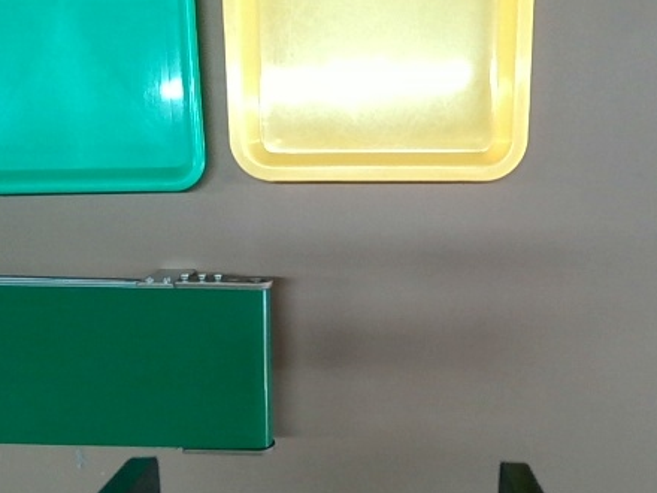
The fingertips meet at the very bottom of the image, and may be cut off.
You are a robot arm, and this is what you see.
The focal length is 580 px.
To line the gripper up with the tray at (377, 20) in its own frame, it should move 0.018 m right and 0.237 m up.
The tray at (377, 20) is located 0.450 m from the end effector's fingertips.
